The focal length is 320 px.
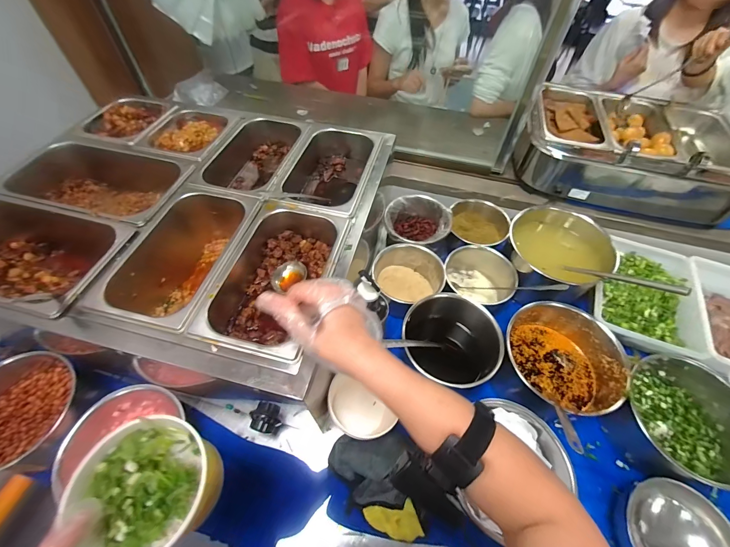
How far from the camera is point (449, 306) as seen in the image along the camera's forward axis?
0.575 meters

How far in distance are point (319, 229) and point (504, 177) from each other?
0.653m

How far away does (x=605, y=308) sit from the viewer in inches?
26.11

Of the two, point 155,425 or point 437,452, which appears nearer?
point 437,452

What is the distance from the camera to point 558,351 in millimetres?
610

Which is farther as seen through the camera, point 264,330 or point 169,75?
point 169,75

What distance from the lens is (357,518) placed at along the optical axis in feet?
1.630

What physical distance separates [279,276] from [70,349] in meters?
0.408

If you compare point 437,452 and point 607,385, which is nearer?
point 437,452

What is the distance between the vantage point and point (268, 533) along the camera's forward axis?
49.7 centimetres

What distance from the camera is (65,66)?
0.936 meters

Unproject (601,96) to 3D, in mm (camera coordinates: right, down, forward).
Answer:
(733, -550, 989)

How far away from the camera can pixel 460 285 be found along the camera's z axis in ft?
2.485

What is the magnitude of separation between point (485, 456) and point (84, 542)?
1.116 ft

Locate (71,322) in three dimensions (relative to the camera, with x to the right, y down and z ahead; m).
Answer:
(-0.388, 0.065, 0.422)

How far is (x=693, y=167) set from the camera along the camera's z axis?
75.4 cm

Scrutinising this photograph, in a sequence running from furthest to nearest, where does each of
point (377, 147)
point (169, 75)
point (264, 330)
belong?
point (169, 75), point (377, 147), point (264, 330)

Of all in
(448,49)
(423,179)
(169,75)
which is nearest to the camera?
(423,179)

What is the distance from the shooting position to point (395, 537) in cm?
48.0

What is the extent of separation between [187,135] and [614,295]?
0.958 meters

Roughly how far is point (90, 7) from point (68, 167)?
2.063 feet

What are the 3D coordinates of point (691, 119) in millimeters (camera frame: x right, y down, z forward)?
(978, -463, 957)

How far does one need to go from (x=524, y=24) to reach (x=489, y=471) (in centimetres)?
128.6
